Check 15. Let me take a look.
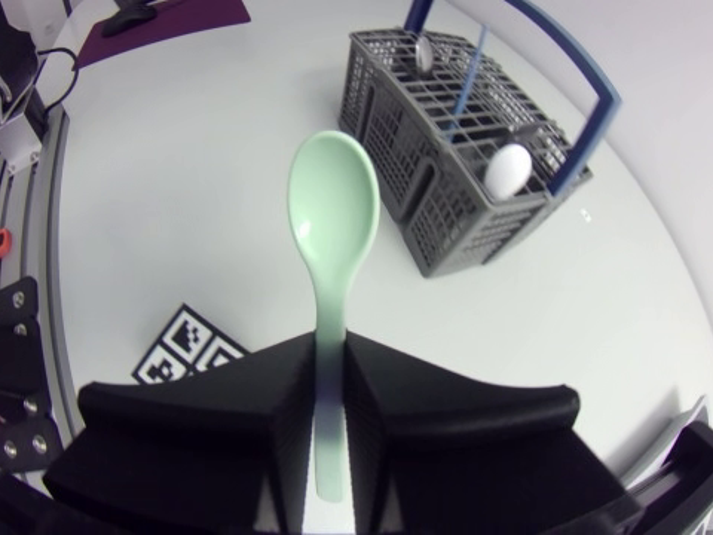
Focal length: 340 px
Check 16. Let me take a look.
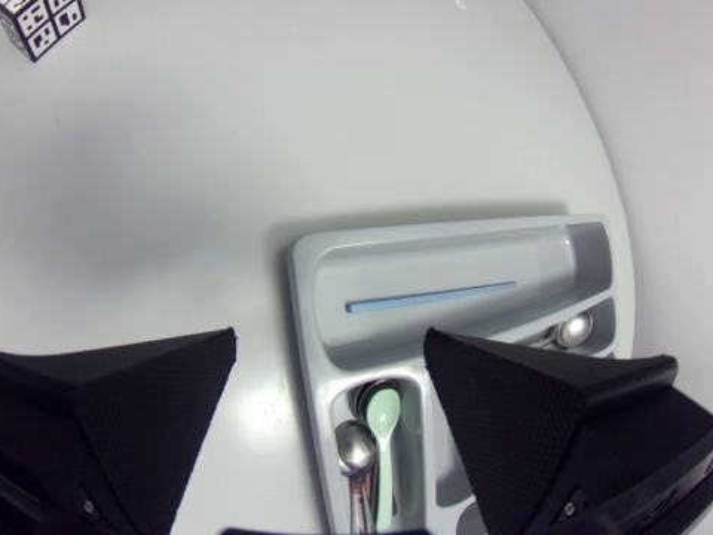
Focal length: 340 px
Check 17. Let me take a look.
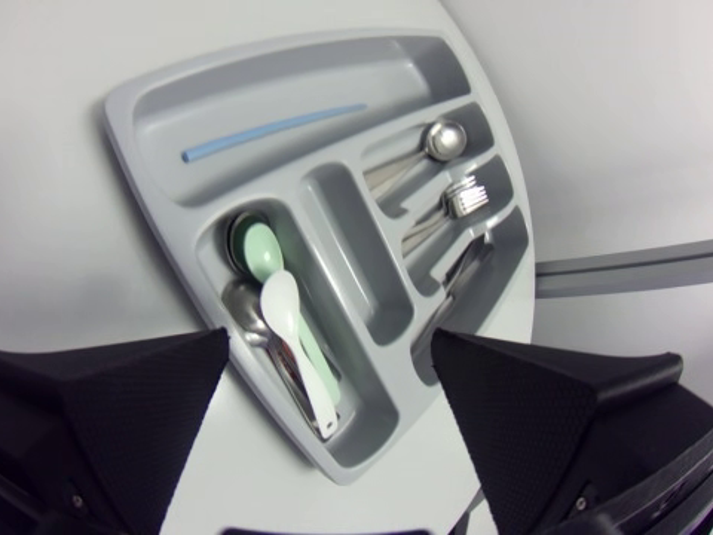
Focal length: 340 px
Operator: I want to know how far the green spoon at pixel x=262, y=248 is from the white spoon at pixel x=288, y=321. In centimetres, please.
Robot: Just about 4.5 centimetres.
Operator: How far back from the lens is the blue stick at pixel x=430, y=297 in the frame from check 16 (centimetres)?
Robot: Estimated at 25.7 centimetres.
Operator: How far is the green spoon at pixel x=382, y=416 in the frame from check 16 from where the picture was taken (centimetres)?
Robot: About 21.4 centimetres from the camera.
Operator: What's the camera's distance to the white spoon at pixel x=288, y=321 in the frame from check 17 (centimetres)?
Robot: 19.2 centimetres, roughly.
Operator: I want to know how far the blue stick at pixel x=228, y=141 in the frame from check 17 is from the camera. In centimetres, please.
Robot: That's 19.3 centimetres.
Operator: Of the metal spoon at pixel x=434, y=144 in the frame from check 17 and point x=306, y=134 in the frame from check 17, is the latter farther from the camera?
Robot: Nope.
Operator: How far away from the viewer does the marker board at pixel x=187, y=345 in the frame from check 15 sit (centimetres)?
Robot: Somewhere near 18.3 centimetres.
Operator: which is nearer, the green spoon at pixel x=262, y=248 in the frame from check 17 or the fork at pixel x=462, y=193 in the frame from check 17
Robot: The green spoon, I think.
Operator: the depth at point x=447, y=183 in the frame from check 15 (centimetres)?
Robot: Maybe 22.9 centimetres.
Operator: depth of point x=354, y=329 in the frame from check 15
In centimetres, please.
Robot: Roughly 27.0 centimetres from the viewpoint.
